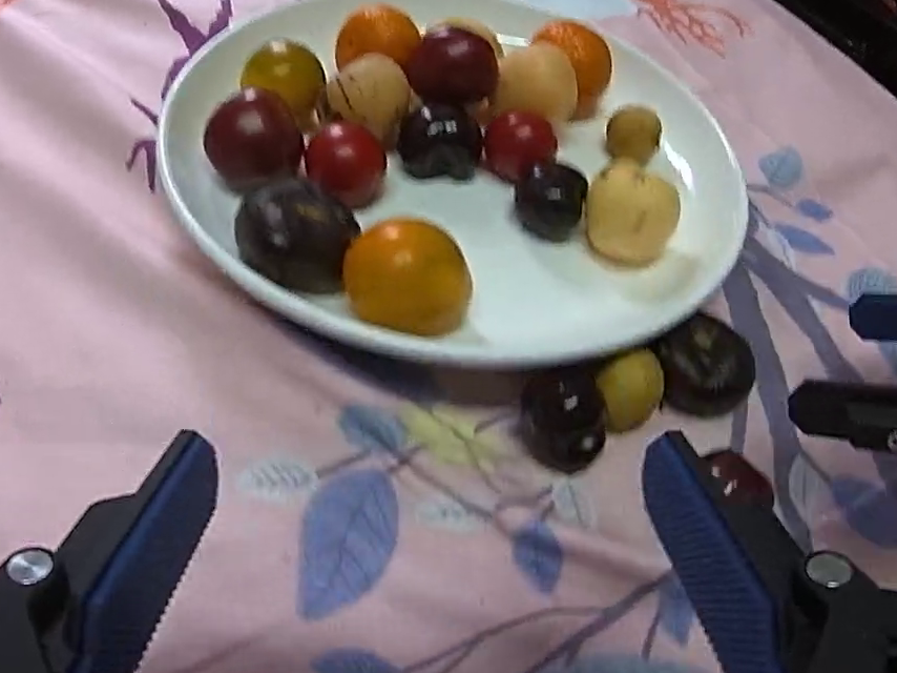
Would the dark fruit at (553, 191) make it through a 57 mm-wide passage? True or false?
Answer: True.
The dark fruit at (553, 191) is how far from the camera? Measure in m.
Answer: 0.247
